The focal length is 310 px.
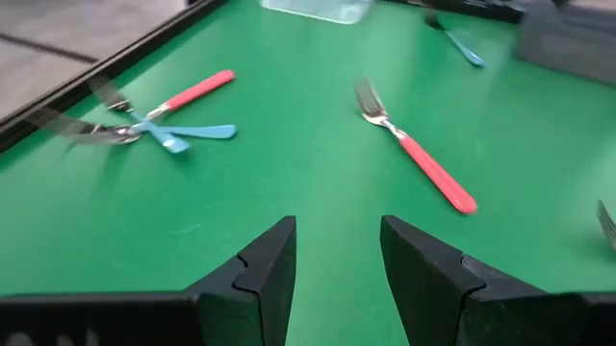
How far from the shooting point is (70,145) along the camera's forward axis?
1.057 ft

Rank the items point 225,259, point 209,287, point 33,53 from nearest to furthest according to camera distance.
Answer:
point 209,287
point 225,259
point 33,53

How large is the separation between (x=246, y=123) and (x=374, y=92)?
16.2 cm

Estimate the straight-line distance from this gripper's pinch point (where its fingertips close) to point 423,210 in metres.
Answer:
0.188

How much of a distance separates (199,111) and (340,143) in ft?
0.553

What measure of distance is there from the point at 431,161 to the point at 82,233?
317mm

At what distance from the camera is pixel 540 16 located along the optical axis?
409mm

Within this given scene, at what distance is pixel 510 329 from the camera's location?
1.87 inches

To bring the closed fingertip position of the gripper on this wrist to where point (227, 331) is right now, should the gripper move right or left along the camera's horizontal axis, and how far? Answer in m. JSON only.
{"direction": "left", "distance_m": 0.022}

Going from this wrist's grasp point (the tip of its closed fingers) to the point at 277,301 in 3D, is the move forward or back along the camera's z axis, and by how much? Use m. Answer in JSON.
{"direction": "back", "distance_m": 0.035}

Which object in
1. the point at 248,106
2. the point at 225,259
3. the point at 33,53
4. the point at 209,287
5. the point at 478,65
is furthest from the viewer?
the point at 33,53

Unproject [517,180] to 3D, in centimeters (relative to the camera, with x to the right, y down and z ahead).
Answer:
(20.0, 0.4, 30.0)

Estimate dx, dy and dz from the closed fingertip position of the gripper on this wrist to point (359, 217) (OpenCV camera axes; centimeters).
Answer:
(3.2, 1.7, 16.0)

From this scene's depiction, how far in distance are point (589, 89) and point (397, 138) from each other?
29.0 cm

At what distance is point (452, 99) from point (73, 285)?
422mm

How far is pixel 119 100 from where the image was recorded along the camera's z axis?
364 millimetres

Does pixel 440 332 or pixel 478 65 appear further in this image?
pixel 478 65

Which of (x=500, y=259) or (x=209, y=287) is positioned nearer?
(x=209, y=287)

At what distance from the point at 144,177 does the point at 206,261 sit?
0.115m

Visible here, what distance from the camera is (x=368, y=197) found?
28.4 cm

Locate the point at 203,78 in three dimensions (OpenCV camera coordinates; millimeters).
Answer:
(-140, -127, 403)

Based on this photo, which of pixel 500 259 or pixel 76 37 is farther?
pixel 76 37

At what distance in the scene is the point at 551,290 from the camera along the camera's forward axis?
230mm

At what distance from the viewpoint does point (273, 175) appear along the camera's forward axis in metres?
0.300

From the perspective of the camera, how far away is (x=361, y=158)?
0.316 metres

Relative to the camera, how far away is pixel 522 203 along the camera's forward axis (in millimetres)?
282

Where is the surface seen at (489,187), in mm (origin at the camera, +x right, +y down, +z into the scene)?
(169, 11, 293)
